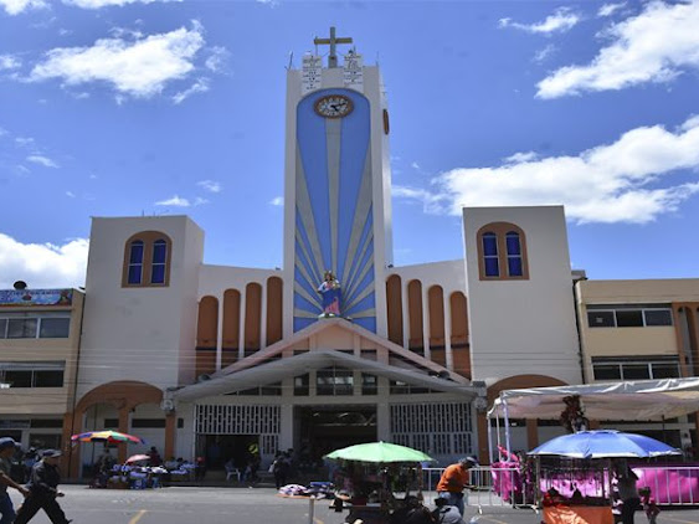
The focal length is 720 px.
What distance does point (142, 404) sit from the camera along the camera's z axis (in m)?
31.8

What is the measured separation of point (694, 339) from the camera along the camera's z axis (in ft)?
98.6

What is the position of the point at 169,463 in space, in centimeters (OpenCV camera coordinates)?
(-720, 807, 2903)

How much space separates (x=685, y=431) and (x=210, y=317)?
21.5m

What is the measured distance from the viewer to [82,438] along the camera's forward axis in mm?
26259

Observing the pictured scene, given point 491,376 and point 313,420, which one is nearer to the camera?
point 491,376

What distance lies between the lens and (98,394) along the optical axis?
3137 centimetres

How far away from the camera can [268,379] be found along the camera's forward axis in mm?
31858

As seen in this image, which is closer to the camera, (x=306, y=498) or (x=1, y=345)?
(x=306, y=498)

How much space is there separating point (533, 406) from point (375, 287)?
13463 millimetres

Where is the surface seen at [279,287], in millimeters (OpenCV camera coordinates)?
(-3358, 1229, 35012)

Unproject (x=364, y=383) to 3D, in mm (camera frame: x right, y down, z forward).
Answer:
(668, 5414, 32369)

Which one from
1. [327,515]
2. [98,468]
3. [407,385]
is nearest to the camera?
[327,515]

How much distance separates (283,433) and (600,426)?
1346cm

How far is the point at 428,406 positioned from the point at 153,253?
47.4ft

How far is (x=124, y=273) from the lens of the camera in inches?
1317

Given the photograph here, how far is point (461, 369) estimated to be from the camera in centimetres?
3180

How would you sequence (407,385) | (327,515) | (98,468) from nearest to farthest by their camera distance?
(327,515)
(98,468)
(407,385)

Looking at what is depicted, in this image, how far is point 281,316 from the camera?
34.6 m

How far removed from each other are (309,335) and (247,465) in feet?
20.1

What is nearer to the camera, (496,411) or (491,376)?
(496,411)

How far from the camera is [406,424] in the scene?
31707 mm

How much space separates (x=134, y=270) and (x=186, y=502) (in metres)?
16.7
